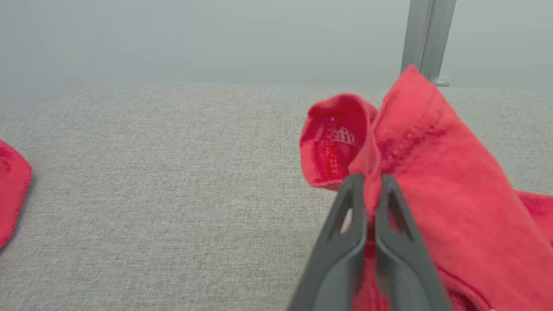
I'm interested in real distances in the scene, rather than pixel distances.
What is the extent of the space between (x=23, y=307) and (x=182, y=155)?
0.416 ft

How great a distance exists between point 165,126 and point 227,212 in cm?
12.1

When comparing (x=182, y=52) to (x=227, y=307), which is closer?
(x=227, y=307)

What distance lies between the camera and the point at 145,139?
307 mm

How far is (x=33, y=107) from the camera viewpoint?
378 mm

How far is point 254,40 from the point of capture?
654mm

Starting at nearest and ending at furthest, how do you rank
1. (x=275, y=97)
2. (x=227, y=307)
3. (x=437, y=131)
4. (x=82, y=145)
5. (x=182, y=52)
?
(x=437, y=131) < (x=227, y=307) < (x=82, y=145) < (x=275, y=97) < (x=182, y=52)

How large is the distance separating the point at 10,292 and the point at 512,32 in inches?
28.53

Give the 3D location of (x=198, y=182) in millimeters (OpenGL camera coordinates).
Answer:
(-51, -18, -260)

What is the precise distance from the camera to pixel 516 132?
0.282 meters

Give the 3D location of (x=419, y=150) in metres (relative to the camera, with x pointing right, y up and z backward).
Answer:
(0.046, 0.002, -0.115)

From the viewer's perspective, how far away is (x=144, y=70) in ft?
2.327

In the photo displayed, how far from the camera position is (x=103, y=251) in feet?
0.729

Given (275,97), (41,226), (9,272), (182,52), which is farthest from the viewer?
(182,52)

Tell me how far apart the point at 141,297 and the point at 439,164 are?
0.160m

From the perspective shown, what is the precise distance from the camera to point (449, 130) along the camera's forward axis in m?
0.114

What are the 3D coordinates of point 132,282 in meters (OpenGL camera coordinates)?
(-0.072, -0.065, -0.204)

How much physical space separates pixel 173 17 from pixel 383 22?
1.132 ft

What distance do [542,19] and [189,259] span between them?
68.6 cm

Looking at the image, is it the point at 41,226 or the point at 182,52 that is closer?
the point at 41,226

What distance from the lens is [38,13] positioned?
26.19 inches

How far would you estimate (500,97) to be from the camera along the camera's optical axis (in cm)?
34.7

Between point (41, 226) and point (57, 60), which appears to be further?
point (57, 60)
